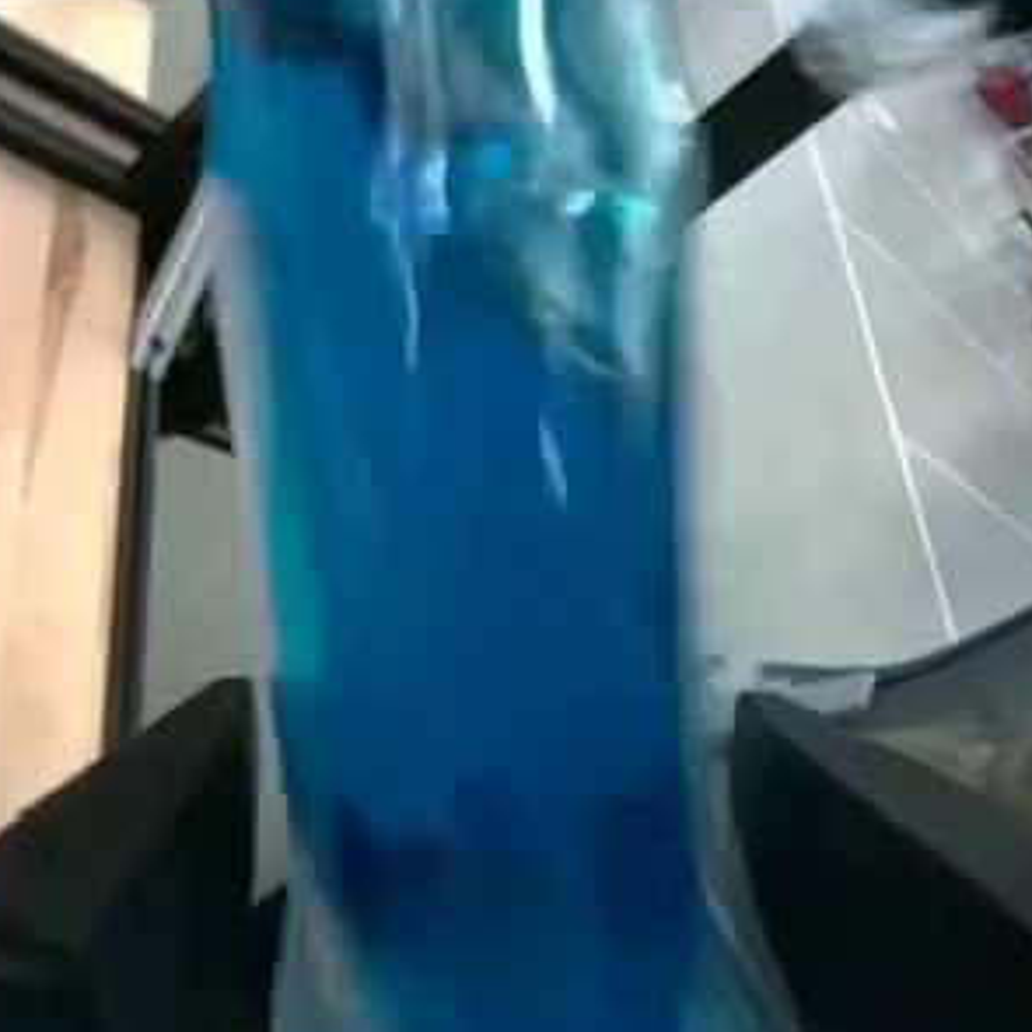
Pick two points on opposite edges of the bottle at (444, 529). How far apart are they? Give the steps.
Real size ≈ 3.3 cm
Edge pixels: (266, 547), (680, 507)
Apparent size = √((680 - 266)² + (547 - 507)²) = 416 px
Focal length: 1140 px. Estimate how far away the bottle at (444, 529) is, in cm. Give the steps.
Depth = focal length · real size / apparent size = 1140 · 3.3 / 416 = 9.0 cm
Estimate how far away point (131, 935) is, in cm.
6.9
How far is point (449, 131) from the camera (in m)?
0.083
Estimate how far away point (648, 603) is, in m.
0.088
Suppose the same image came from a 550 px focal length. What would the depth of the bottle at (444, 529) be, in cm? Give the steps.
Depth = focal length · real size / apparent size = 550 · 3.3 / 416 = 4.4 cm
